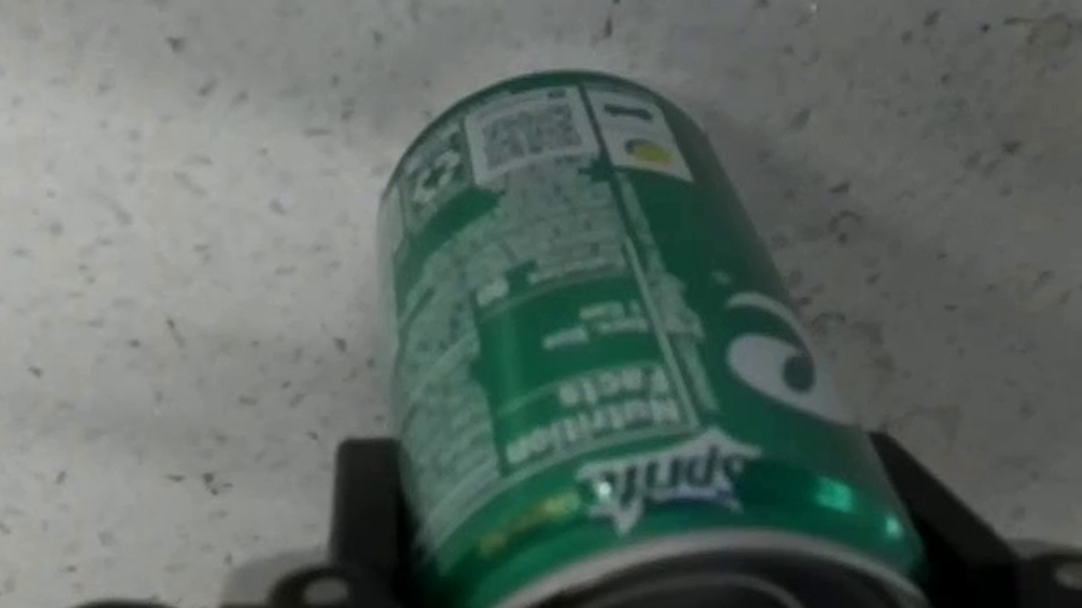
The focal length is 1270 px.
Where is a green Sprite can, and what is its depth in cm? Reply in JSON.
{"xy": [670, 544], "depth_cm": 12.3}
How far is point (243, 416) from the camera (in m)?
0.234
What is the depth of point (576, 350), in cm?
14.1
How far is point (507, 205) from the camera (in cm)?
16.6
